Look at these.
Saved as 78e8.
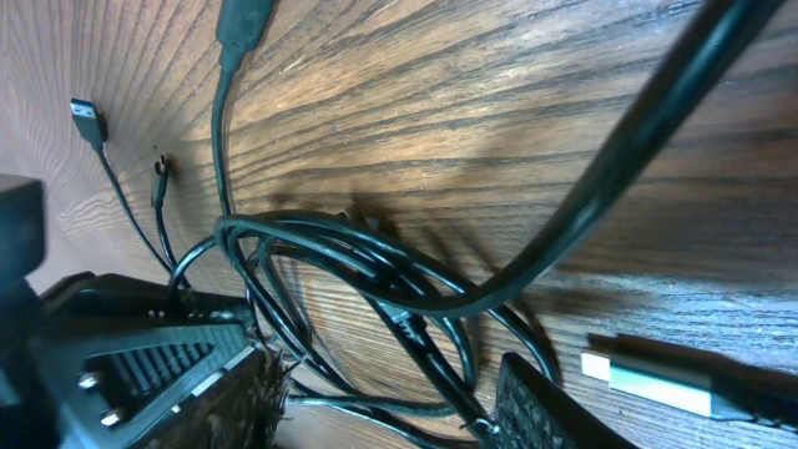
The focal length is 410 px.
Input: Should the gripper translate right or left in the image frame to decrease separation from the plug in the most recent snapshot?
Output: Left.
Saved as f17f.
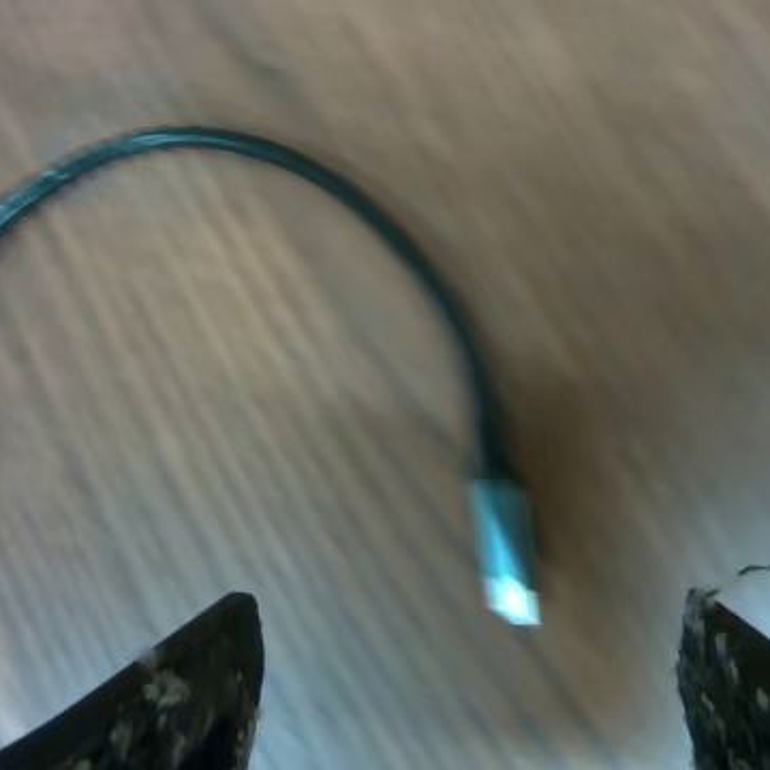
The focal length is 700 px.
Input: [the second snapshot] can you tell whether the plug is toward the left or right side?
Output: Right.
